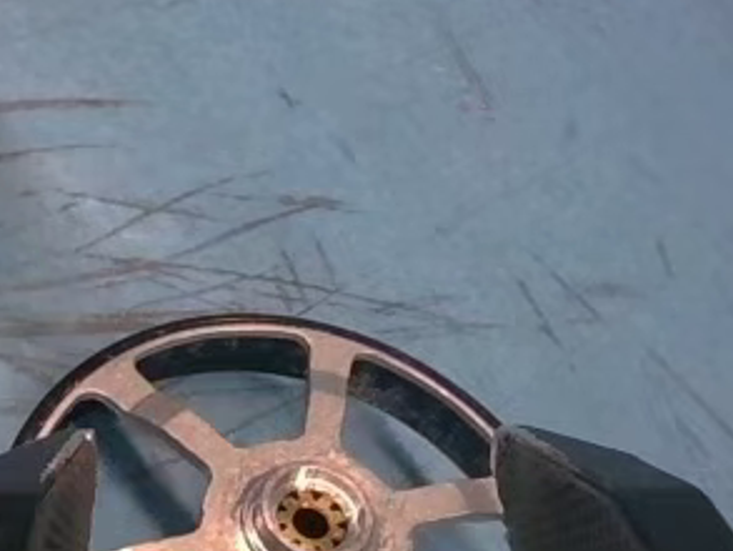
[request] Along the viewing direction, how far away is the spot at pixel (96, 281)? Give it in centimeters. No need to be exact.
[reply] 17
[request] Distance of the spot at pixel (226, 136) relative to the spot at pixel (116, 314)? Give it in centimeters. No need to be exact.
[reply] 5
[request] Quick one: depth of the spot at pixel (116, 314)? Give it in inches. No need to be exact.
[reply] 7
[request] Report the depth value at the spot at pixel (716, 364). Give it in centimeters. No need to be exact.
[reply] 24
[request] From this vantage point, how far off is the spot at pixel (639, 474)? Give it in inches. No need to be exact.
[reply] 4
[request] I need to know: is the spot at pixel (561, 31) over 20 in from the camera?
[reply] nope
